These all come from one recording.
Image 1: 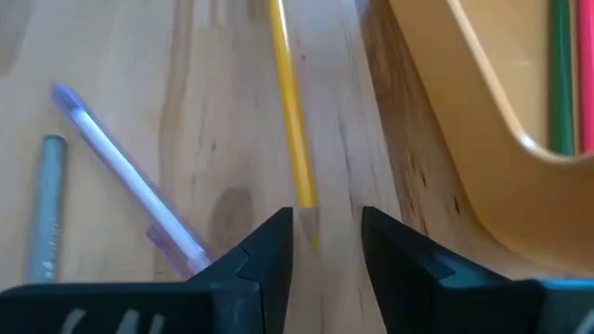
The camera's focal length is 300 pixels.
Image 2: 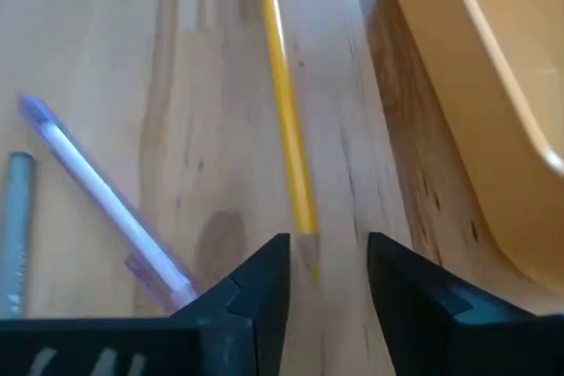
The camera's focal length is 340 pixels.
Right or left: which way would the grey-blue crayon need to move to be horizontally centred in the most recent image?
Right.
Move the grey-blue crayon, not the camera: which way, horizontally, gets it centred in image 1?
Right.
